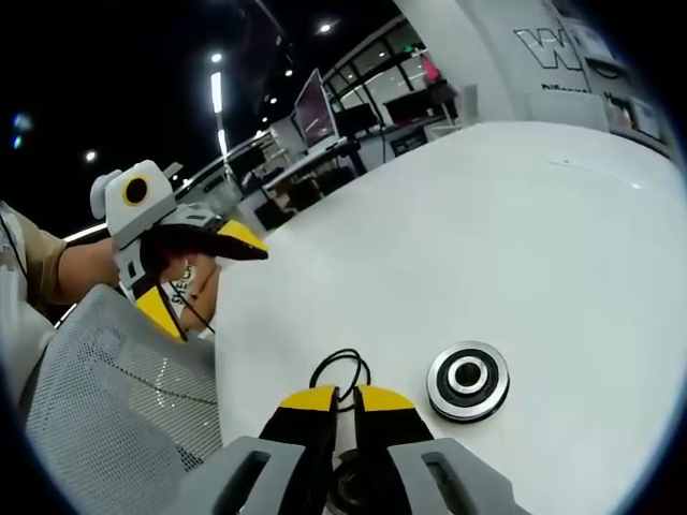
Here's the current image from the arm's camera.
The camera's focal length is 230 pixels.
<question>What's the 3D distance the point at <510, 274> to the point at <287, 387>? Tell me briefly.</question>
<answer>A string stretched from the point at <510, 274> to the point at <287, 387> would measure 190 millimeters.</answer>
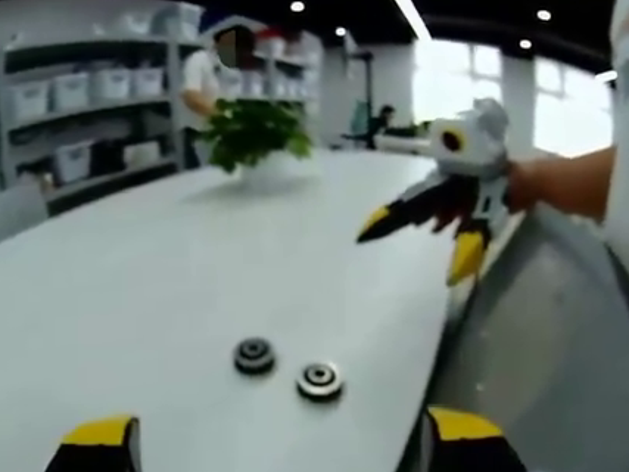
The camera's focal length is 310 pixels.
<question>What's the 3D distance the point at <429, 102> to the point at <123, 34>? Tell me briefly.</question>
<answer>A string stretched from the point at <429, 102> to the point at <123, 34> would measure 4305 millimeters.</answer>
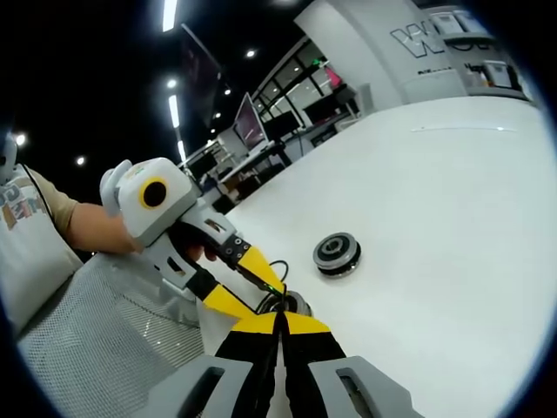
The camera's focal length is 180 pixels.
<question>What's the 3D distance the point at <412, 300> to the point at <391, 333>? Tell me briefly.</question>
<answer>A string stretched from the point at <412, 300> to the point at <391, 333> would measure 27 millimeters.</answer>
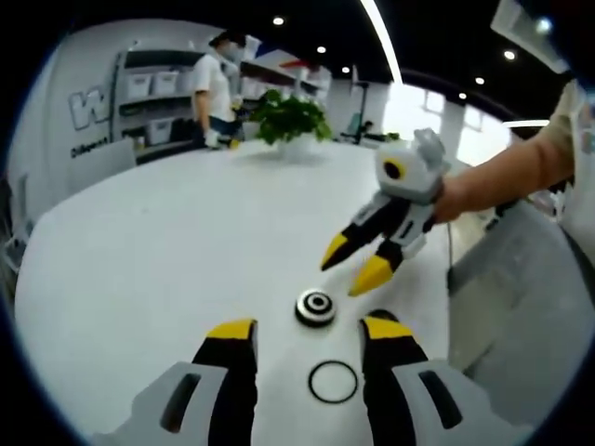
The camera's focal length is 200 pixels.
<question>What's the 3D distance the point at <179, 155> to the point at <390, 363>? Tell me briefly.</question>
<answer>A string stretched from the point at <179, 155> to the point at <390, 363> would measure 1117 millimeters.</answer>
